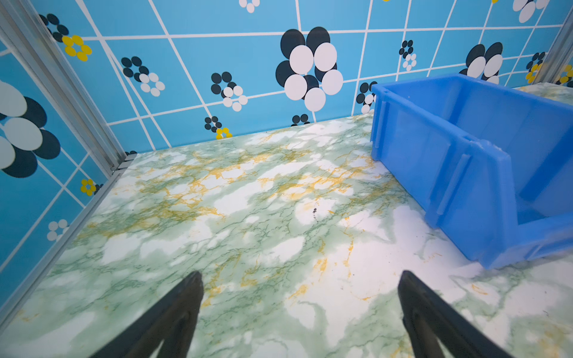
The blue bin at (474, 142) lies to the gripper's right.
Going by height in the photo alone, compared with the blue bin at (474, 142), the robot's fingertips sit lower.
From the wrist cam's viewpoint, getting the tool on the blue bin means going up.
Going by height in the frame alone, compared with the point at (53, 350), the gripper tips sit higher.
